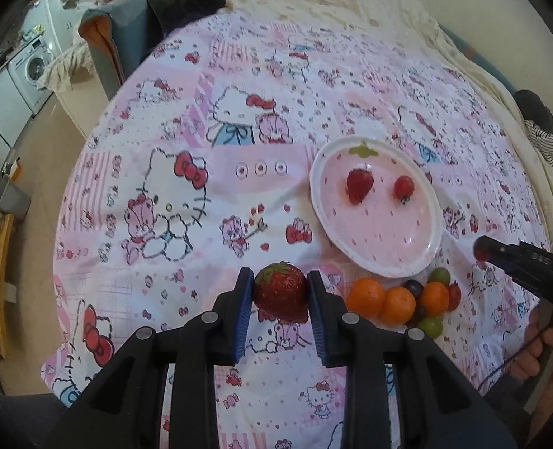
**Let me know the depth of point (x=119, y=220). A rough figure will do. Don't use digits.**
Eight inches

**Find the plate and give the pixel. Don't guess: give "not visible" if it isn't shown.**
(x=434, y=205)

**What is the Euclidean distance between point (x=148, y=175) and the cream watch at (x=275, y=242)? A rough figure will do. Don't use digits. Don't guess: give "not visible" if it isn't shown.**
not visible

